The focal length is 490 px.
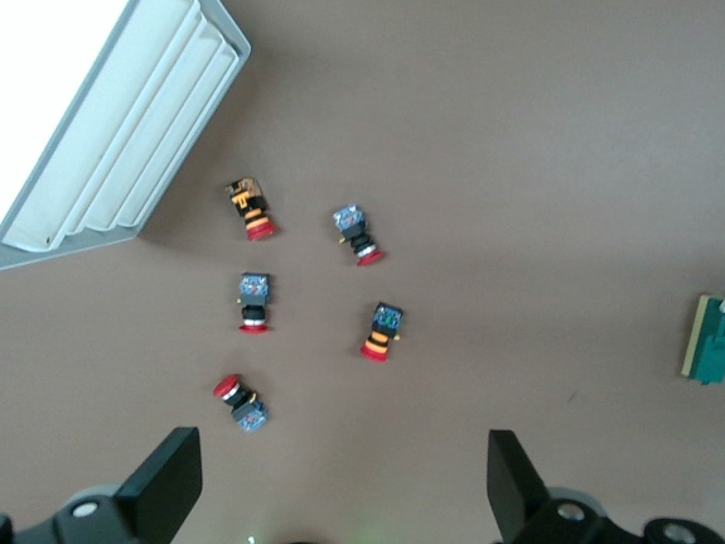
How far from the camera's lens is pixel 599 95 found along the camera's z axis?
634 mm

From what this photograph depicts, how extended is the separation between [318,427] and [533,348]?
12.95 inches

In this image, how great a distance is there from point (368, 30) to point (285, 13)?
105 millimetres

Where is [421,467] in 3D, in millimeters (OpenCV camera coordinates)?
(88, 290, 720)

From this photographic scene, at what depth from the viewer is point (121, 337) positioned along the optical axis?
669 mm

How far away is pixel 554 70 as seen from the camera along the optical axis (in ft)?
2.056

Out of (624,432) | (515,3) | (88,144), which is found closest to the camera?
(88,144)

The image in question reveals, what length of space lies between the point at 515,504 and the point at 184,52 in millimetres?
477

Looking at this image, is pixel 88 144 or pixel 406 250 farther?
pixel 406 250

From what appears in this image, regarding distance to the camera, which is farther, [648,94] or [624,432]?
[624,432]

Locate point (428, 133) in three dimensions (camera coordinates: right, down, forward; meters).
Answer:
(0.086, -0.181, 0.636)

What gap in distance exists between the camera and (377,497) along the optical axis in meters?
0.726

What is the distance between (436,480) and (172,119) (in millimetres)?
605

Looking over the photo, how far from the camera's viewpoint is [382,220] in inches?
25.72

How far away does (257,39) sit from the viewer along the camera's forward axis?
0.608 metres

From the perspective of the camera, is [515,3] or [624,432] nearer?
[515,3]

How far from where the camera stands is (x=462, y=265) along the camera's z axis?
668 millimetres

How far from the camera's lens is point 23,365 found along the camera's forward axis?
0.671m

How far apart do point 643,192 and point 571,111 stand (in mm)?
152

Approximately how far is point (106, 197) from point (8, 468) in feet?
1.525

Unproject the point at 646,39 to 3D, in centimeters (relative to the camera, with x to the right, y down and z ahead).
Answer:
(37.1, -30.3, 62.4)

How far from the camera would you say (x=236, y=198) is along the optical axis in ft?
1.995

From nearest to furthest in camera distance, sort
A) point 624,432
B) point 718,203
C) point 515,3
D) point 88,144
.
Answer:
point 88,144 < point 515,3 < point 718,203 < point 624,432
